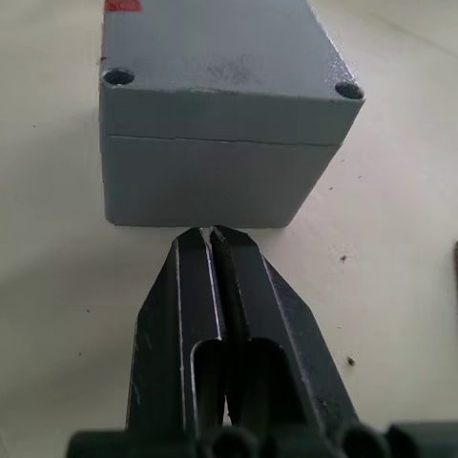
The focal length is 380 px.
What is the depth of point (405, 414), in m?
0.10
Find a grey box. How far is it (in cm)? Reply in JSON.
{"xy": [231, 100], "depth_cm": 9.0}
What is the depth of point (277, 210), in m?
0.12
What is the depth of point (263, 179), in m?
0.11
